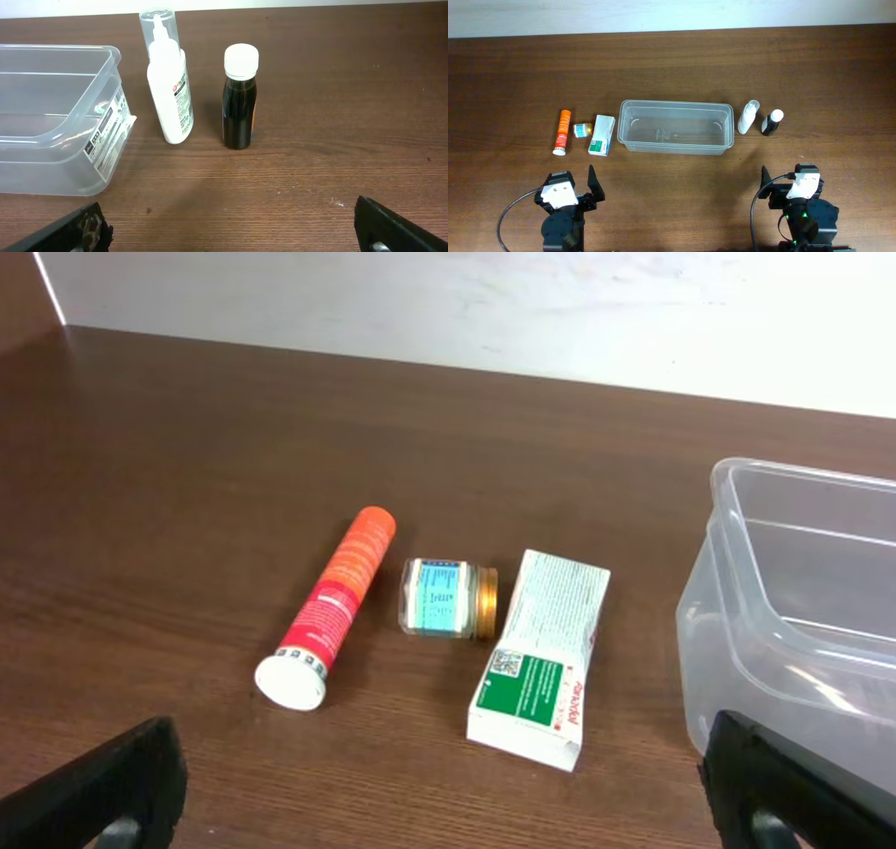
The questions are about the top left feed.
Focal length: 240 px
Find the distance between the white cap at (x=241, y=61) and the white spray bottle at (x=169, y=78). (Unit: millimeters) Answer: 67 mm.
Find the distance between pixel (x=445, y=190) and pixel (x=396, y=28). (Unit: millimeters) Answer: 365 mm.
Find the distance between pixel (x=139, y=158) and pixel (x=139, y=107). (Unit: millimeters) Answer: 88 mm.
